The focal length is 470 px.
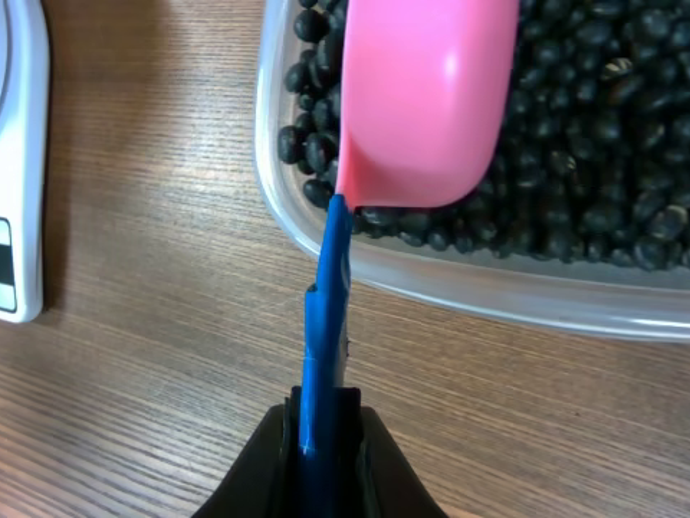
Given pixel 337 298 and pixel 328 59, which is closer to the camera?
pixel 337 298

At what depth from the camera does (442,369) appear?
0.649 feet

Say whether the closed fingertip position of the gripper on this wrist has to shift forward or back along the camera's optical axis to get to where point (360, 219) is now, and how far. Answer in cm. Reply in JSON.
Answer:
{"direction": "forward", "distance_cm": 5.3}

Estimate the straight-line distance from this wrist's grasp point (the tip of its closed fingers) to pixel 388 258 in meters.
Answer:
0.056

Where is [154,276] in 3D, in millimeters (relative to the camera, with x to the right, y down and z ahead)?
(-102, 10, 244)

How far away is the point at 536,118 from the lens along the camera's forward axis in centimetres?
15.7

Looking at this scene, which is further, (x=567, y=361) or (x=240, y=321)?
(x=240, y=321)

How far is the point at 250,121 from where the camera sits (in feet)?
0.722

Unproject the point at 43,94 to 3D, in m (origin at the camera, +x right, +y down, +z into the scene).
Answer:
(-0.167, -0.091, 0.248)

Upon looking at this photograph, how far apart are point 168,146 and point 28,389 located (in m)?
0.183

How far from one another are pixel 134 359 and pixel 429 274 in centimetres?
19.2

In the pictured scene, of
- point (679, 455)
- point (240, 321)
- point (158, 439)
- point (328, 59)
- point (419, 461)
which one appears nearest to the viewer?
point (328, 59)

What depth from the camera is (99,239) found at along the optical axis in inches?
10.05

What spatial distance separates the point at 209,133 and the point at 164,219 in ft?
0.167

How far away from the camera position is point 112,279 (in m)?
0.254

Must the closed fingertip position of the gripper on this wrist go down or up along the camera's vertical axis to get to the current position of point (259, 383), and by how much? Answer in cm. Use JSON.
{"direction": "down", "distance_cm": 2.6}

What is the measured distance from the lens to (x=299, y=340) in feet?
0.716

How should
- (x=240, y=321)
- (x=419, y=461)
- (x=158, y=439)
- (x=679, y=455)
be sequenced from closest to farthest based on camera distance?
(x=679, y=455)
(x=419, y=461)
(x=240, y=321)
(x=158, y=439)

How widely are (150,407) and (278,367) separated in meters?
0.085

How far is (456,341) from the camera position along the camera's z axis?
19.5cm

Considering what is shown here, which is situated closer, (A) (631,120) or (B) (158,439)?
(A) (631,120)

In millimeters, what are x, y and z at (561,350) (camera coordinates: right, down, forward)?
(83, 35, 183)

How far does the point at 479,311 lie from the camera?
0.127 m

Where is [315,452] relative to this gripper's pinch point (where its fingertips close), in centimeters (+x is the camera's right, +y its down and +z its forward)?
(0.0, -0.4, -2.0)

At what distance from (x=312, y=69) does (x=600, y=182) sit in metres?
0.095

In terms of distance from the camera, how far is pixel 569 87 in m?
0.158

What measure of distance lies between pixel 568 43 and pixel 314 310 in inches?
5.24
